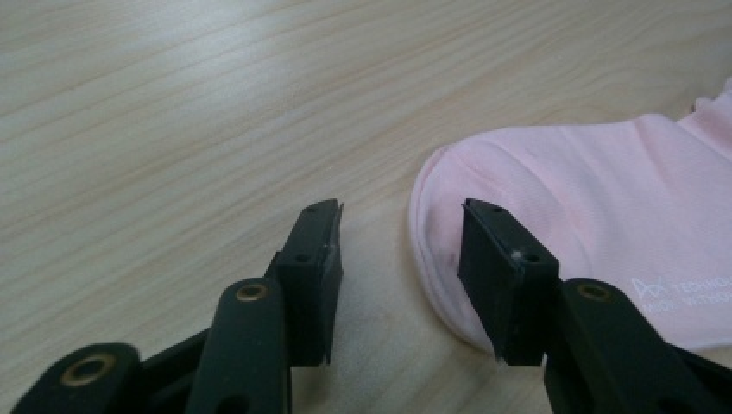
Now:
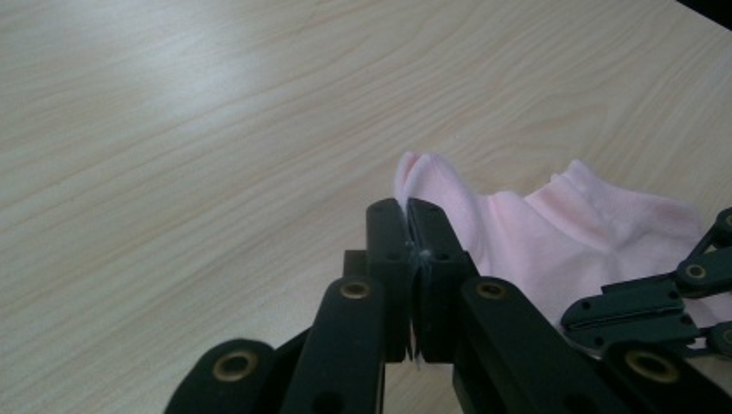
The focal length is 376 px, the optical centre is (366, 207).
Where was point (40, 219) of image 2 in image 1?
[48, 130]
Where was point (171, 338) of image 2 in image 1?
[210, 282]
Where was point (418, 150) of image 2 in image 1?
[513, 70]
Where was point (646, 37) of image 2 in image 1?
out of view
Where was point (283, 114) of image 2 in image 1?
[344, 23]
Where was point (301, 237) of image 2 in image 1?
[373, 164]
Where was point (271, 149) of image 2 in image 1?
[331, 61]
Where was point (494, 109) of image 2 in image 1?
[602, 27]
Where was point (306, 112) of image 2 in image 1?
[372, 22]
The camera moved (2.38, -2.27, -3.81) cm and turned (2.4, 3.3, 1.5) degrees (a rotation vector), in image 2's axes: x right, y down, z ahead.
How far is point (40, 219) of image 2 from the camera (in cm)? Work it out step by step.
Match in image 1: (48, 130)
Lens distortion: small
Without the rotation = (48, 130) rotated by (-2.4, -3.3, -1.5) degrees = (10, 152)
Parallax in y = 152 − 219 = -67 px
Pixels from centre = 152 − 207 = -55 px
Depth = (focal length × move down − pixels from centre × move ahead) ÷ parallax = (376 × (-2.27) − (-55) × (-3.81)) ÷ (-67) = (-853.52 − 209.55) ÷ (-67) = -1063.07 ÷ (-67) = 15.9 cm
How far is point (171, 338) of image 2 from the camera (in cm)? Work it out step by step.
Match in image 1: (210, 282)
Lens distortion: small
Without the rotation = (210, 282) rotated by (-2.4, -3.3, -1.5) degrees = (185, 305)
Parallax in y = 305 − 338 = -33 px
Pixels from centre = 305 − 207 = 98 px
Depth = (focal length × move down − pixels from centre × move ahead) ÷ parallax = (376 × (-2.27) − 98 × (-3.81)) ÷ (-33) = (-853.52 − (-373.38)) ÷ (-33) = -480.14 ÷ (-33) = 14.5 cm
